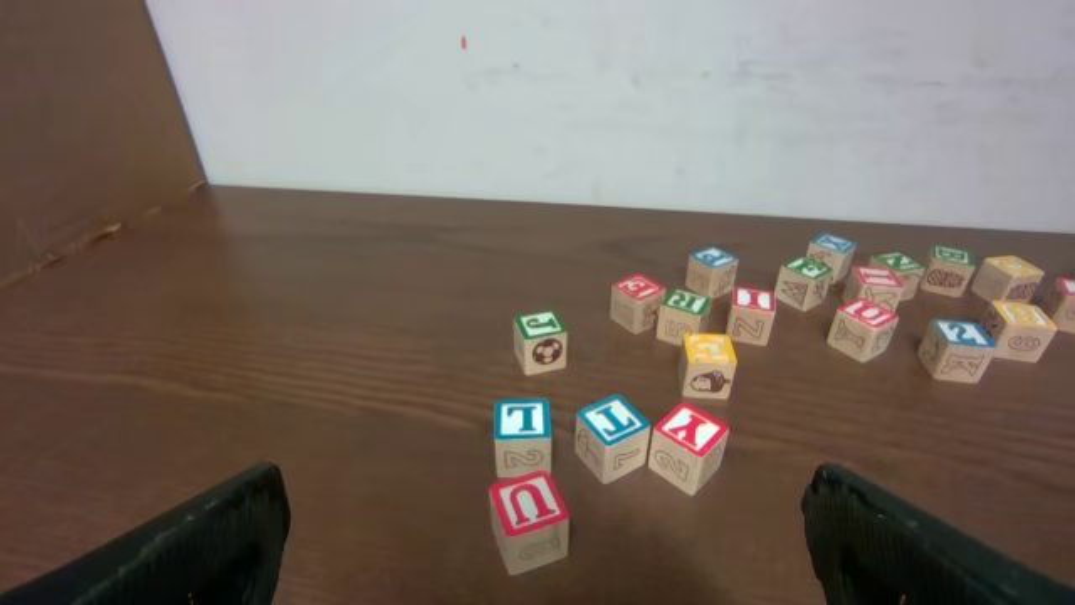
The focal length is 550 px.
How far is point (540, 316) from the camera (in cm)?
37.8
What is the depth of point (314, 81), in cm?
60.6
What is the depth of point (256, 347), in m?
0.40
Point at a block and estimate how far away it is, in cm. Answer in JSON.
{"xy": [689, 444], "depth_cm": 28.0}
